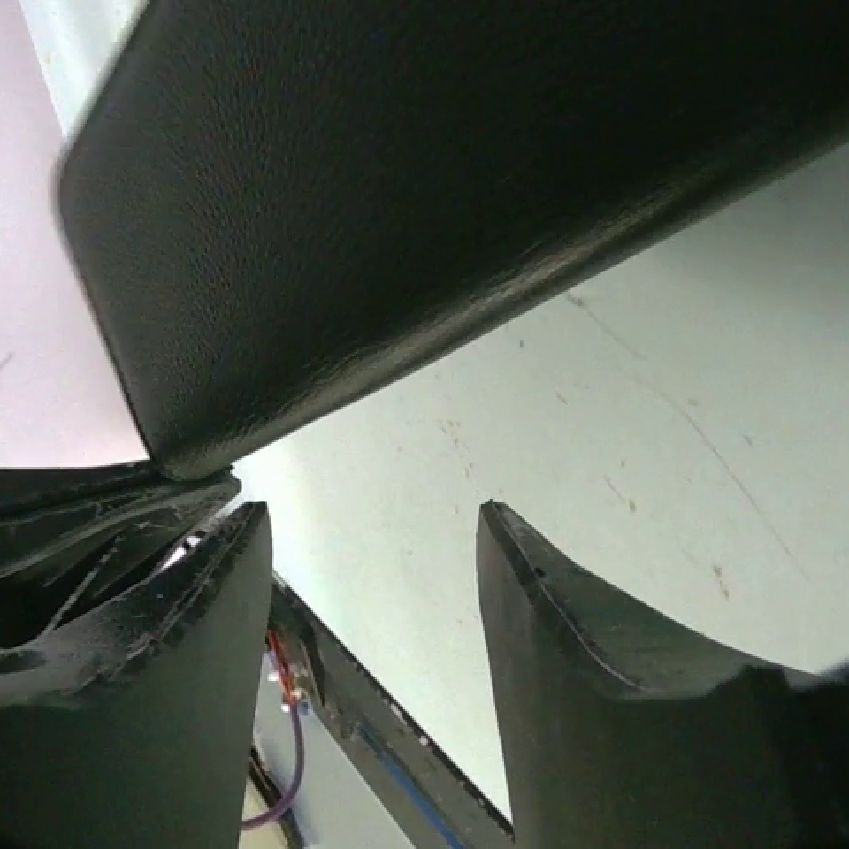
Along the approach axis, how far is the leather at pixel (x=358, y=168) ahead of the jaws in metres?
Roughly 0.029 m
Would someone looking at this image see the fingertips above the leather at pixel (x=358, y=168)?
No
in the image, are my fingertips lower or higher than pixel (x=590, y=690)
Higher
